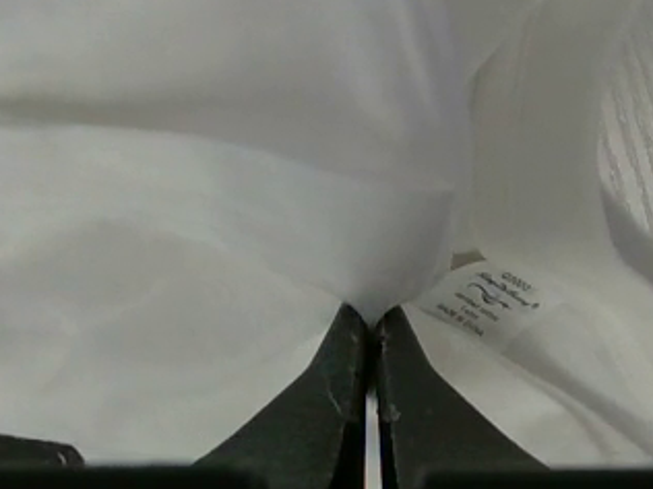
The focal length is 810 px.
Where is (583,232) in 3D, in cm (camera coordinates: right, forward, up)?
(5.9, 18.1, 0.3)

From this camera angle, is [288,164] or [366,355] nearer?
[366,355]

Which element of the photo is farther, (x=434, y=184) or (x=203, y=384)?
(x=203, y=384)

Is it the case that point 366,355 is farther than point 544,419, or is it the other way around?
point 544,419

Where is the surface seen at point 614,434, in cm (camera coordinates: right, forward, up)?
(7.2, 19.8, -4.7)

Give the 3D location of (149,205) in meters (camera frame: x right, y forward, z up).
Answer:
(-0.041, 0.192, 0.009)

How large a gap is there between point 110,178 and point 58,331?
0.045 meters

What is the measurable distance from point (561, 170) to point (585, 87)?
19 mm

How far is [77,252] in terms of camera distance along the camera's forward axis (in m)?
0.204

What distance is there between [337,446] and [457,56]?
0.338 feet

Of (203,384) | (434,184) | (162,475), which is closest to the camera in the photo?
(162,475)

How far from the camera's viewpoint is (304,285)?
175 millimetres

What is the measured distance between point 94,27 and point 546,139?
0.347ft

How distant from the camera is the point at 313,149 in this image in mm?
170

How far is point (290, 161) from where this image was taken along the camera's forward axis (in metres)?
0.172

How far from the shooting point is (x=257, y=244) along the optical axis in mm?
181

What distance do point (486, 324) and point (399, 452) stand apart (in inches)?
4.51

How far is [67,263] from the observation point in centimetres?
20.6

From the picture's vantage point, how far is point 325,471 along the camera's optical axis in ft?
0.252

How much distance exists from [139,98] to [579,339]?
0.388 feet

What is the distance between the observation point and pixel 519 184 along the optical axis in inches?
7.16

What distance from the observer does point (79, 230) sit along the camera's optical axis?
7.94 inches

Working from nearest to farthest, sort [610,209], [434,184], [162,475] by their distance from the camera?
1. [162,475]
2. [434,184]
3. [610,209]
